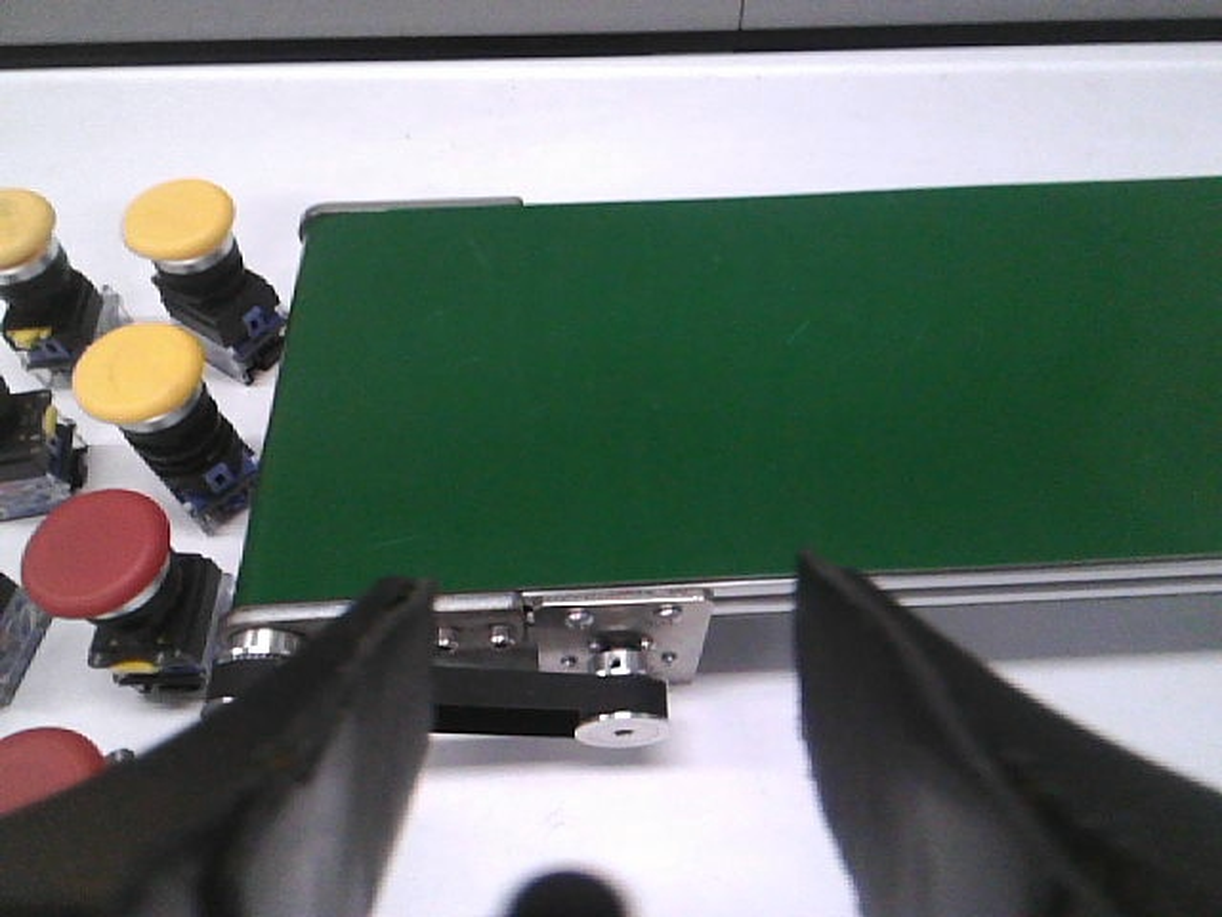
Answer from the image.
- Starting a slow downward pan at the top of the picture, which would a viewer see before the other: the red button located at (100, 549) or the yellow button located at (180, 220)?
- The yellow button.
- Suppose a toy car drives from the yellow button located at (180, 220) straight to the photo's right side. Does it have to cross the middle of the photo?
- Yes.
- After turning this image 90 degrees to the right, is the red button located at (100, 549) in the bottom or top half?
- Top.
